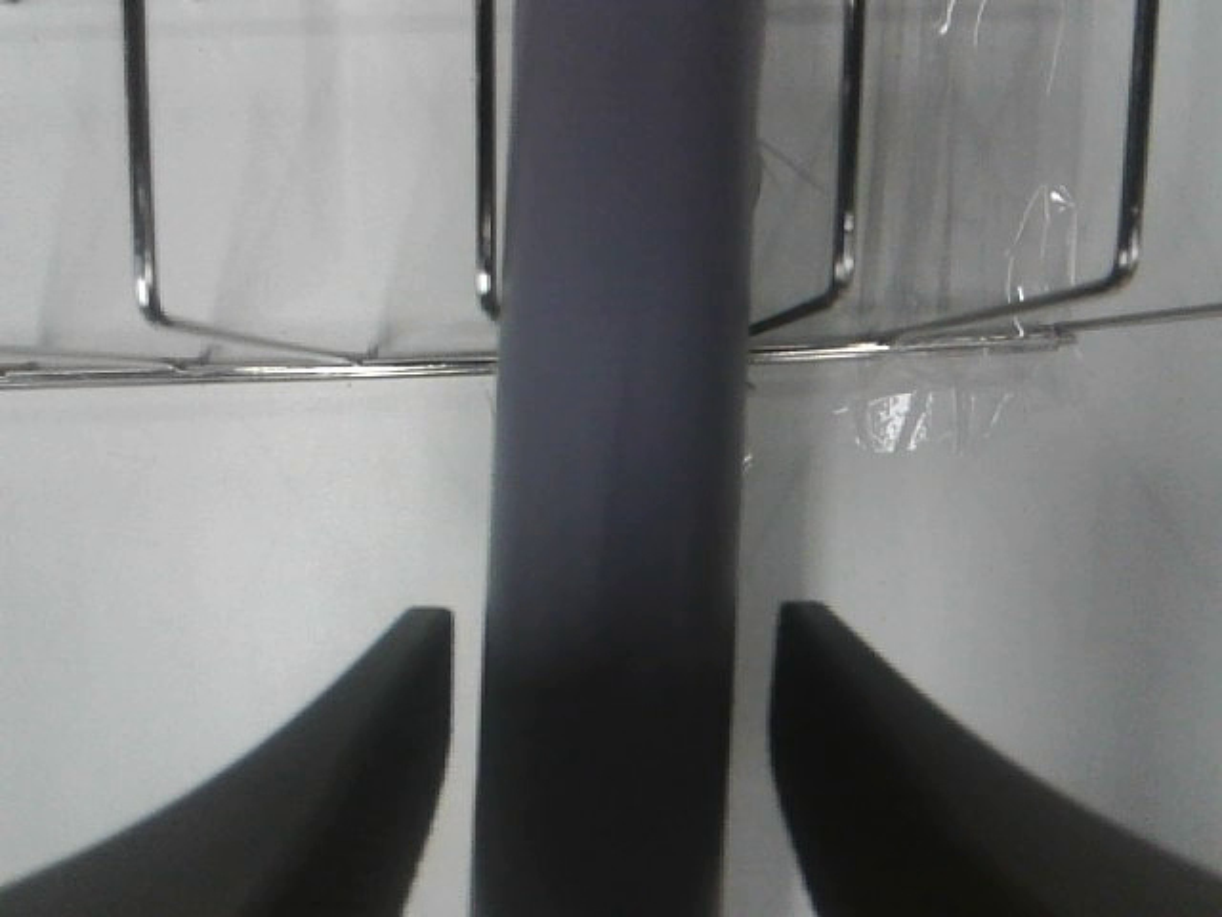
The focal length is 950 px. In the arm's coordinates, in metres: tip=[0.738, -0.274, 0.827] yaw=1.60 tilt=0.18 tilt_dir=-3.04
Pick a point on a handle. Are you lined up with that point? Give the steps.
Handle: at (621, 457)
Spot straight below the gripper: (612, 674)
Error right in the image ~ 0.001 m
Error up in the image ~ 0.031 m
Image right, in the arm's axes = (cos(yaw), sin(yaw)) = (cos(1.60), sin(1.60)) = (-0.029, 1.000)
Image up, in the arm's axes = (-sin(yaw), cos(yaw)) = (-1.000, -0.029)
Move = error right * image right + error up * image up = 0.001 * (-0.029, 1.000) + 0.031 * (-1.000, -0.029) = (-0.031, 0.000) m
Goal = tip + move = (0.738, -0.274) + (-0.031, 0.000) = (0.707, -0.274) m
Length of the move = sqrt((-0.031)**2 + 0.000**2) = 0.031 m
Lined up (within 0.02 m)? 0.031 >= 0.02, so no
